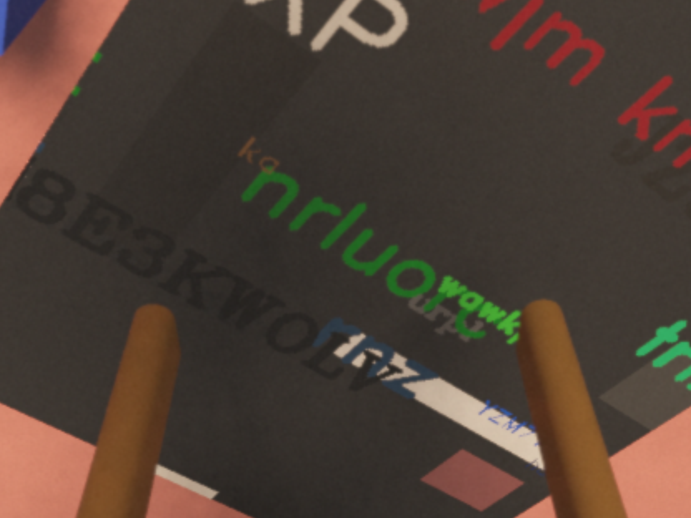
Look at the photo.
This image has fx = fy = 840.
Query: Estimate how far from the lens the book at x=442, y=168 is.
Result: 0.153 m
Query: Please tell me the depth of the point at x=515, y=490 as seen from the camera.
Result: 0.213 m
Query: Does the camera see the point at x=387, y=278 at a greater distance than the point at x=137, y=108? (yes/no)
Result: yes
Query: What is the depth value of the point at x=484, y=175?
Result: 0.154 m
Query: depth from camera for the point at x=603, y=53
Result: 0.138 m
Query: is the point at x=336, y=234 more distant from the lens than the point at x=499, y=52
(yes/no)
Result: yes
